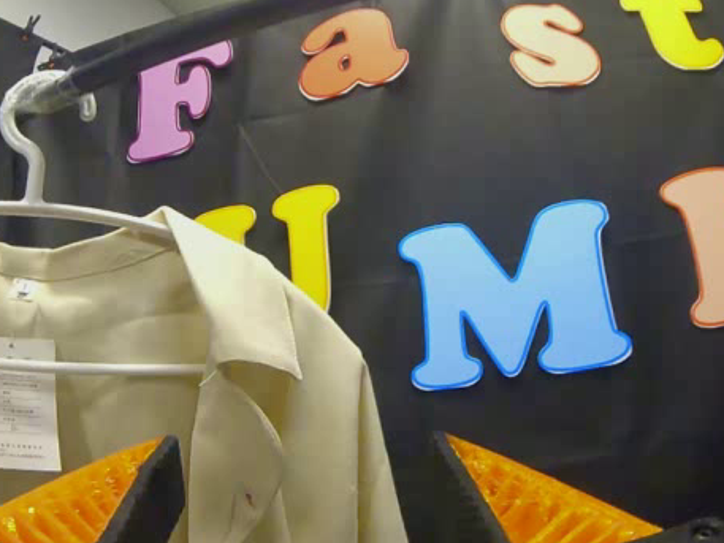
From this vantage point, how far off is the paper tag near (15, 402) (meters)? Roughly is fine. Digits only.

0.22

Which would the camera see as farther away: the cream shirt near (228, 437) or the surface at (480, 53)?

surface at (480, 53)

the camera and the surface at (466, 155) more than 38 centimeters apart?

Yes

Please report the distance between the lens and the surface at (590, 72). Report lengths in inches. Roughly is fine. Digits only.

31

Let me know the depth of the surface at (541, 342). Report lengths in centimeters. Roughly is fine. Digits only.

72

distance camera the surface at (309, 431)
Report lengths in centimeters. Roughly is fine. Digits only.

24

